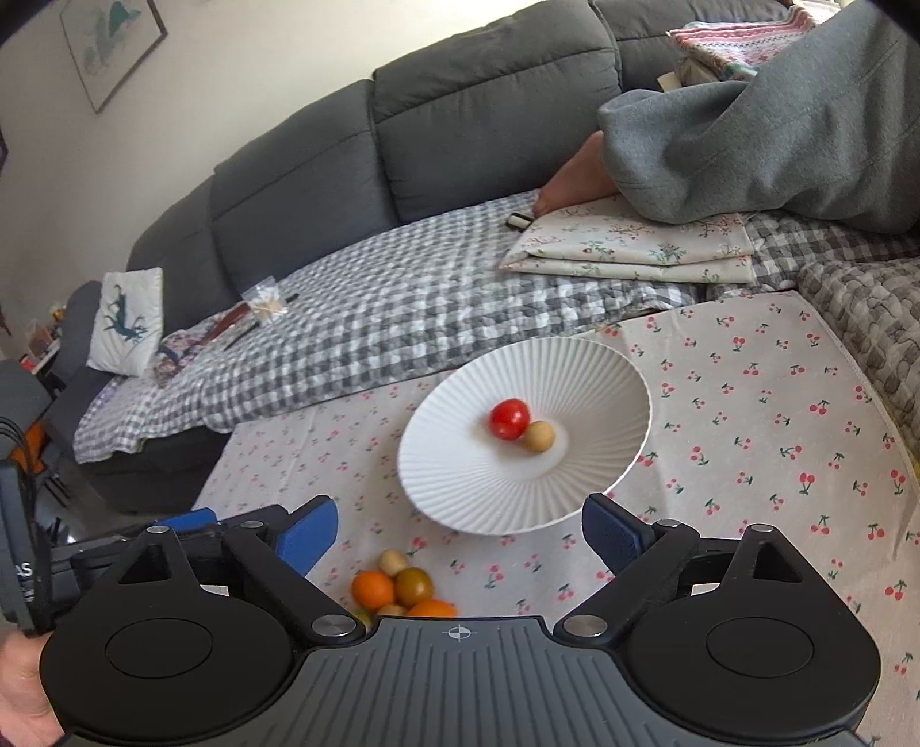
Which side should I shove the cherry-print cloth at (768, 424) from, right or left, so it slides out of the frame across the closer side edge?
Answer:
left
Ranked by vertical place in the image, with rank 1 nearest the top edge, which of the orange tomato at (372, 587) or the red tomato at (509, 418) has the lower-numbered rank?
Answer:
the red tomato
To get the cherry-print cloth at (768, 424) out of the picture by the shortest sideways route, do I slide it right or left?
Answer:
right
